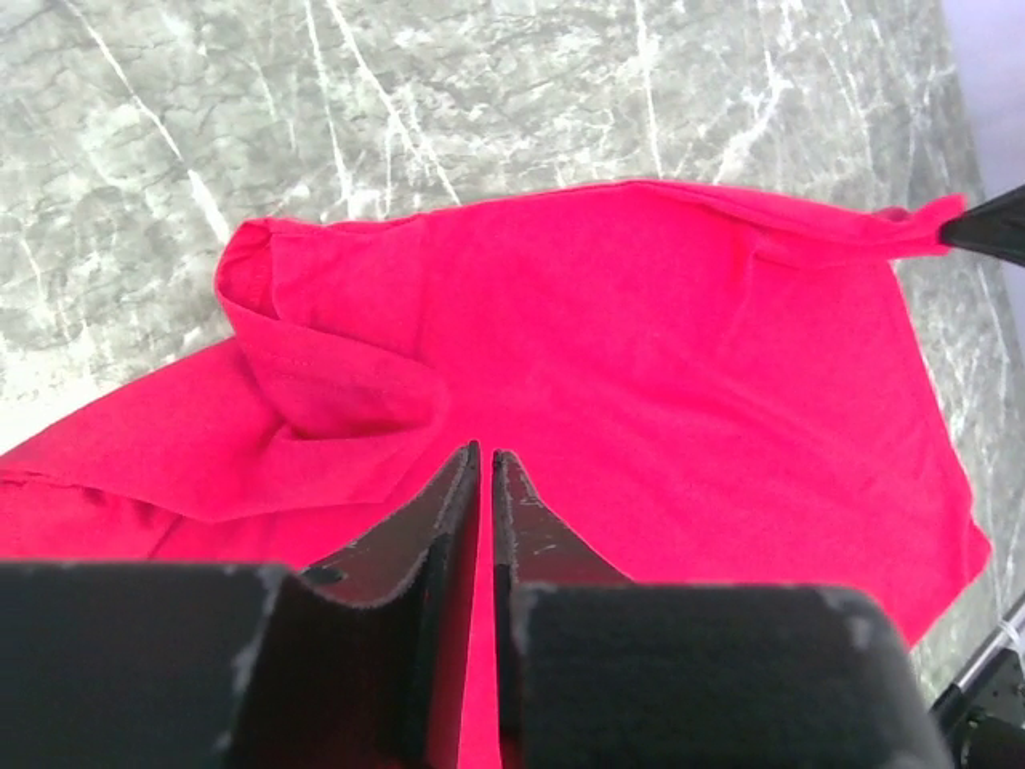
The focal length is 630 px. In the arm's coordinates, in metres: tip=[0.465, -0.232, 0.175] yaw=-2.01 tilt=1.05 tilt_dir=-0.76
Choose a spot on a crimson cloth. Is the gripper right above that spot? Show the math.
Crimson cloth: pixel (692, 356)
Going straight down, the gripper lands at: (351, 454)
Error right in the picture: about 0.216 m
Error up in the picture: about 0.060 m
Picture right, in the arm's axes = (cos(yaw), sin(yaw)) = (cos(-2.01), sin(-2.01)) = (-0.425, -0.905)
Picture up, in the arm's axes = (-sin(yaw), cos(yaw)) = (0.905, -0.425)
Move = error right * picture right + error up * picture up = 0.216 * (-0.425, -0.905) + 0.060 * (0.905, -0.425) = (-0.037, -0.221) m
Target = tip + move = (0.465, -0.232) + (-0.037, -0.221) = (0.428, -0.453) m
Length of the move = sqrt((-0.037)^2 + (-0.221)^2) = 0.224 m
Lined up (within 0.02 m)? 0.224 >= 0.02, so no
